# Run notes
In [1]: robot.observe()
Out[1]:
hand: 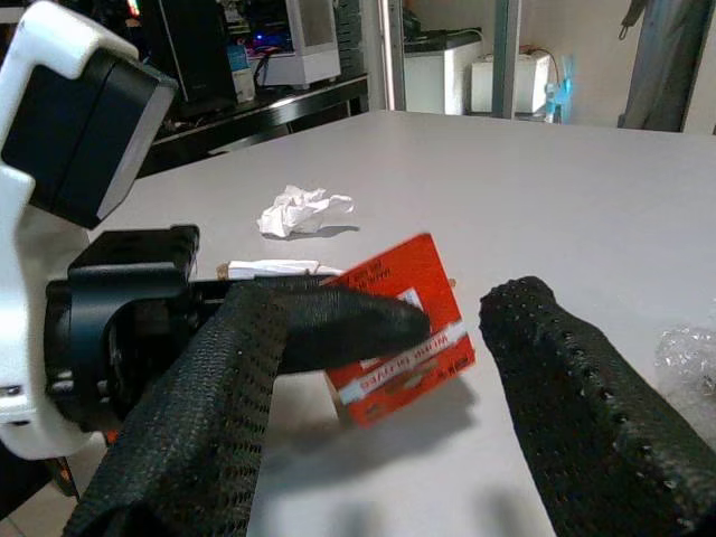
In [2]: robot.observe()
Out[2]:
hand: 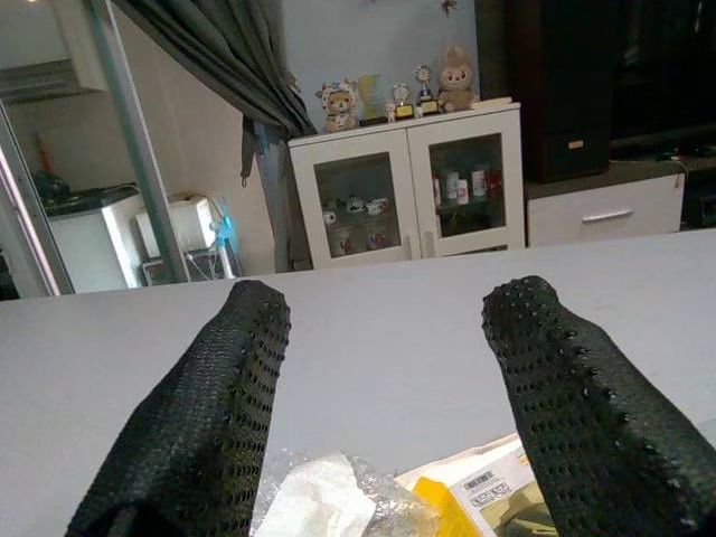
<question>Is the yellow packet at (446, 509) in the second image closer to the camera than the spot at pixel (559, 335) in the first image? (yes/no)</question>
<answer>no</answer>
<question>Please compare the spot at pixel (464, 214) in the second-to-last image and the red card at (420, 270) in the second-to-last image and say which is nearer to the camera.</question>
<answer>the red card at (420, 270) in the second-to-last image</answer>
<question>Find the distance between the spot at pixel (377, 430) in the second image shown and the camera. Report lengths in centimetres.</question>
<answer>32.5 cm</answer>
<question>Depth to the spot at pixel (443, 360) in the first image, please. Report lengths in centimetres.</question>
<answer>19.8 cm</answer>
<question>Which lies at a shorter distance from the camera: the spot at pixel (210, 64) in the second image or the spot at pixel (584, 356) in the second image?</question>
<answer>the spot at pixel (584, 356) in the second image</answer>
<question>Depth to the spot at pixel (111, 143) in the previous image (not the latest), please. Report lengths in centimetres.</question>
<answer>11.9 cm</answer>
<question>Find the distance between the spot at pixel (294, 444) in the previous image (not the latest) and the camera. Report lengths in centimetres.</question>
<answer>21.0 cm</answer>
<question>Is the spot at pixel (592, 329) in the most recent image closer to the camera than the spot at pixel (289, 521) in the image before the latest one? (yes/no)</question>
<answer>yes</answer>
